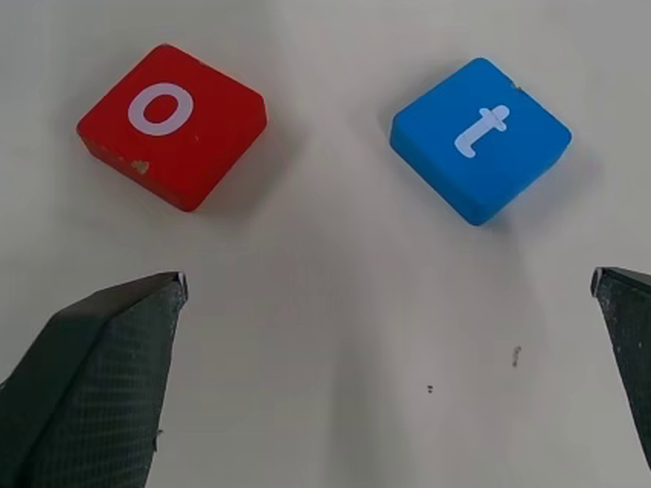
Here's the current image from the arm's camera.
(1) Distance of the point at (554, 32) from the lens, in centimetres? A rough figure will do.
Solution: Maybe 16 centimetres.
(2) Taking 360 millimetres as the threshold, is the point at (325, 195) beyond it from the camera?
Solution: no
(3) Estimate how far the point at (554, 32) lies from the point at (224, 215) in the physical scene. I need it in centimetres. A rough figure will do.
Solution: About 10 centimetres, straight-line.
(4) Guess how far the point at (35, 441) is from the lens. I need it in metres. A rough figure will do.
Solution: About 0.06 metres from the camera.
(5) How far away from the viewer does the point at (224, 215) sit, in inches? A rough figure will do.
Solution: The point at (224, 215) sits about 6 inches away.
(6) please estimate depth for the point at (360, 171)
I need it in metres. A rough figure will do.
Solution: Somewhere near 0.15 metres.
